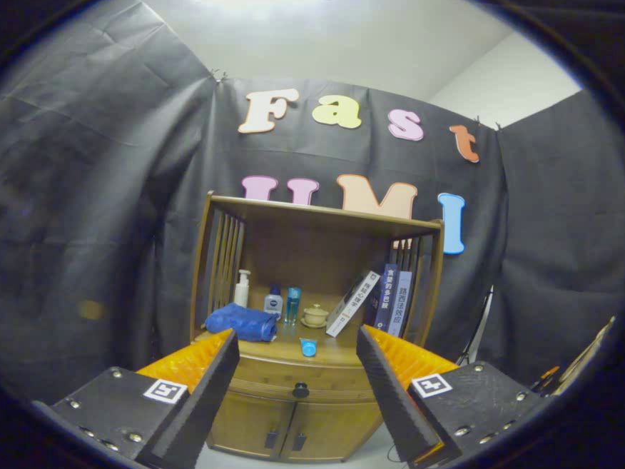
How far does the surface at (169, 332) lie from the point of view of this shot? 73.8 cm
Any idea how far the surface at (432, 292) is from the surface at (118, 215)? 92.5 cm
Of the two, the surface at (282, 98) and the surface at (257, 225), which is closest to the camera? The surface at (257, 225)
